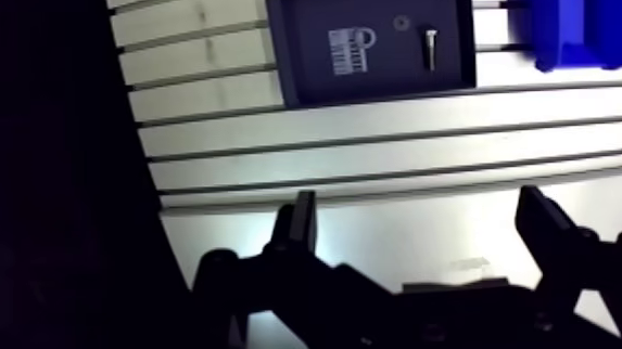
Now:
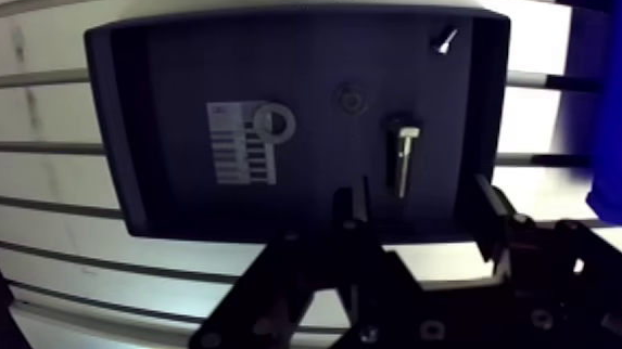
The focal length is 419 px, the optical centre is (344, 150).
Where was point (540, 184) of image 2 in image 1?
[508, 61]
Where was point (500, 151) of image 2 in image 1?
[477, 43]
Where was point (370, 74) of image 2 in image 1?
[409, 9]
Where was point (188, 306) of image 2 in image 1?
[309, 170]
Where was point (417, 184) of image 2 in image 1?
[439, 64]
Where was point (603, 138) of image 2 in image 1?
[535, 30]
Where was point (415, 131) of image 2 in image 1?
[434, 31]
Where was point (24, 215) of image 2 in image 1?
[190, 127]
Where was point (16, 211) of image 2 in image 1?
[183, 126]
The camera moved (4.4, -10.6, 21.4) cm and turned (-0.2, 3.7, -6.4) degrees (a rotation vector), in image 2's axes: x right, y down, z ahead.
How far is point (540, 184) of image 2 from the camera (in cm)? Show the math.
In image 1: (508, 61)
Lens distortion: too large to triangulate
Depth by eye ≈ 24.5 cm
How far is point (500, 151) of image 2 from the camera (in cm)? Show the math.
In image 1: (477, 43)
Lens distortion: too large to triangulate
Depth by eye ≈ 23.5 cm
